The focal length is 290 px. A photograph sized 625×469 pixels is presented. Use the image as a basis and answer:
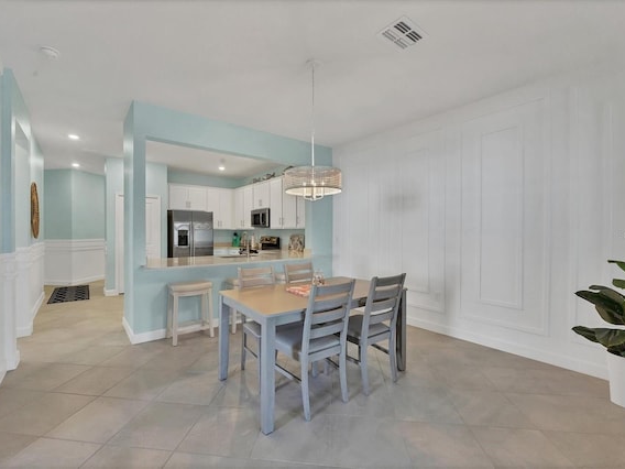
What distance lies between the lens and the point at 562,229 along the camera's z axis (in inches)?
108

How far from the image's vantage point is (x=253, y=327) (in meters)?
2.50

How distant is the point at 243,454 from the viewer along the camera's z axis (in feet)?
5.40

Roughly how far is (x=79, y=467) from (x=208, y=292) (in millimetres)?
2015

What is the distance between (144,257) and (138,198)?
65 cm

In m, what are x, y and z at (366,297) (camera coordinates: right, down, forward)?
(0.43, 0.51, 2.37)

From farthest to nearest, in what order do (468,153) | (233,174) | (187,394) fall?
1. (233,174)
2. (468,153)
3. (187,394)

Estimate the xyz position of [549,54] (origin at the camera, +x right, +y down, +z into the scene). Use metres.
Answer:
(1.91, -1.45, 2.43)

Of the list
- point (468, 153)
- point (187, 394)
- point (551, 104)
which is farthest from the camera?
point (468, 153)

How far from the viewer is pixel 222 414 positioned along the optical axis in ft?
6.57

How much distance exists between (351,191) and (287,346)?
3115mm

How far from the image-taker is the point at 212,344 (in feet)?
10.6

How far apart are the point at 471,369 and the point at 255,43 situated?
10.8 ft

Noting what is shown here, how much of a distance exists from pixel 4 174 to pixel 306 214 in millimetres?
3513

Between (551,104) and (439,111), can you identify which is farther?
(439,111)

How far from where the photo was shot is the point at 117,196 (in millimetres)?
5549

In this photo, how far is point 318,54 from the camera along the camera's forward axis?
2356mm

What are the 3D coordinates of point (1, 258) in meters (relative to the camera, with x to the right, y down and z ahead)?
(-2.48, 0.19, 2.29)

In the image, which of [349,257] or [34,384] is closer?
[34,384]

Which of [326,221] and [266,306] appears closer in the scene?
[266,306]

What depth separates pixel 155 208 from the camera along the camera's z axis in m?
5.88

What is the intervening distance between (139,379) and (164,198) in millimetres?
4301

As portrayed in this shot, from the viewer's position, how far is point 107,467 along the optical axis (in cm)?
153
